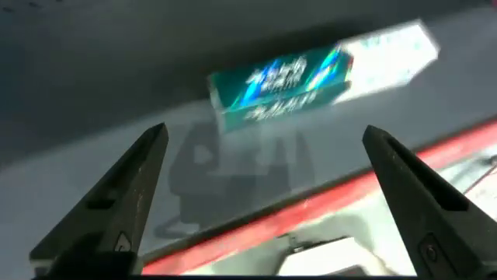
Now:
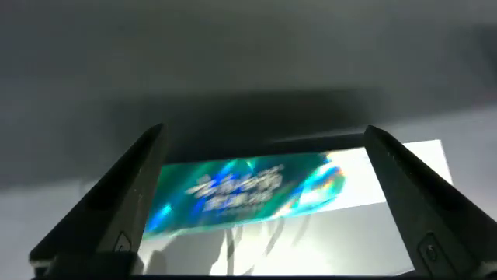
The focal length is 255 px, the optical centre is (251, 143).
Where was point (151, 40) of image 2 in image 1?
[201, 21]
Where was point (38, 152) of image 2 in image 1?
[147, 99]
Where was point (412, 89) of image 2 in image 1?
[405, 12]
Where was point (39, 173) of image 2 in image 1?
[150, 112]
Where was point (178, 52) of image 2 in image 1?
[221, 24]
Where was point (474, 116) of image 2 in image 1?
[467, 21]
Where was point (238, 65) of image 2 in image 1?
[264, 24]
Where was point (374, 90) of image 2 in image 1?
[373, 20]
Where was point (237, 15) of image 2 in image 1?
out of view
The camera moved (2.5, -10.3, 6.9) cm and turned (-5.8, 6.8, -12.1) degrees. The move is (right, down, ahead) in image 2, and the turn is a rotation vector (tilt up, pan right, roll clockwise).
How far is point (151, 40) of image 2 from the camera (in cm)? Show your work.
Same point in image 1: (201, 21)
Lens distortion: small
With the camera's turn undone = (201, 21) rotated by (5.8, -6.8, 12.1) degrees = (197, -28)
Shift in y = -28 - 40 = -68 px
Pixels from centre = -28 - 143 = -171 px
Depth = (focal length * move down - pixels from centre * move ahead) / shift = (255 * (-10.3) - (-171) * 6.9) / (-68) = (-2626.5 - (-1179.9)) / (-68) = -1446.6 / (-68) = 21.3 cm
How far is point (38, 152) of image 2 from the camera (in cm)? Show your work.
Same point in image 1: (147, 99)
Lens distortion: small
With the camera's turn undone = (147, 99) rotated by (5.8, -6.8, 12.1) degrees = (122, 42)
Shift in y = 42 - 152 = -110 px
Pixels from centre = 42 - 143 = -101 px
Depth = (focal length * move down - pixels from centre * move ahead) / shift = (255 * (-10.3) - (-101) * 6.9) / (-110) = (-2626.5 - (-696.9)) / (-110) = -1929.6 / (-110) = 17.5 cm
